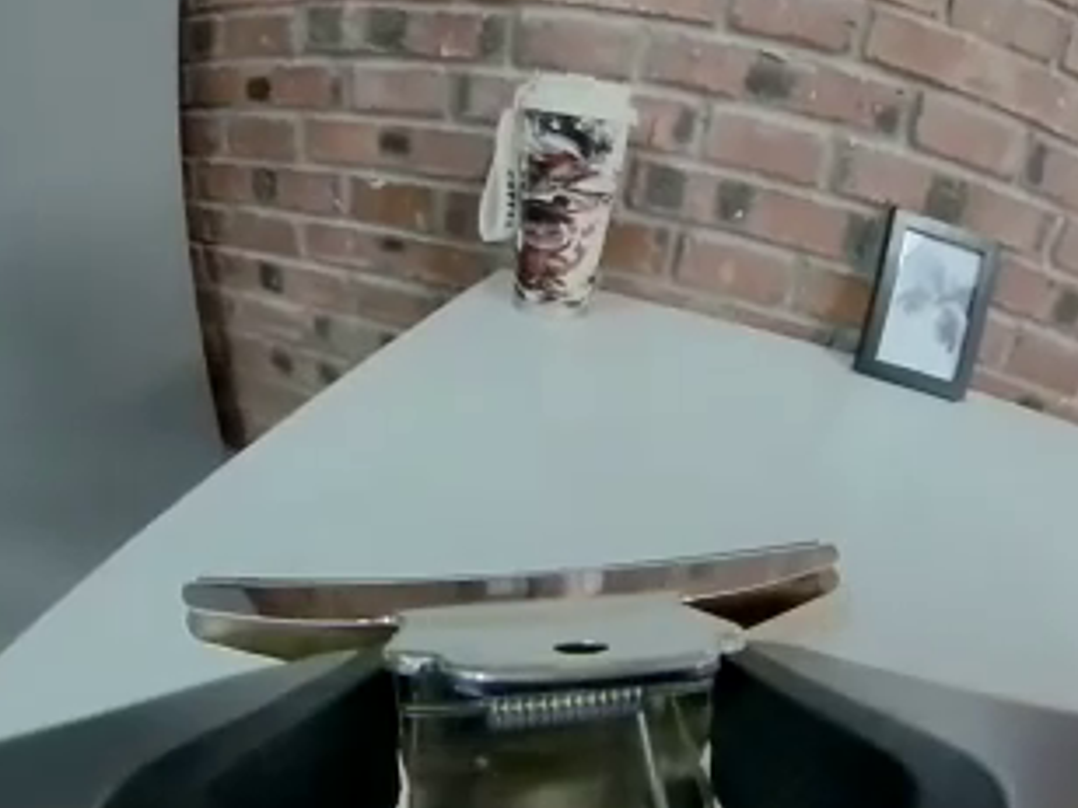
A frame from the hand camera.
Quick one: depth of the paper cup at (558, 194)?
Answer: 37.9 cm
